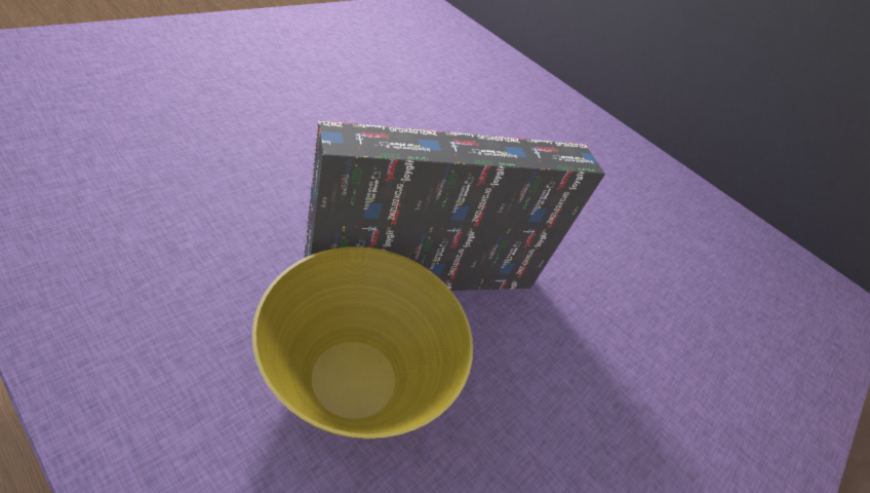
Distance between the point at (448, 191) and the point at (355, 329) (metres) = 0.155
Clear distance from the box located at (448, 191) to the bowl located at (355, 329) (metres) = 0.010
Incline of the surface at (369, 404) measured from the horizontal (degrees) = 0
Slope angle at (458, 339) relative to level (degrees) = 67
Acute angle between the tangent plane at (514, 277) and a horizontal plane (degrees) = 90
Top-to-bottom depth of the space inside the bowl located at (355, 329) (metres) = 0.080
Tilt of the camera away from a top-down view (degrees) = 45
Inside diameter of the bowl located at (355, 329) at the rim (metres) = 0.164
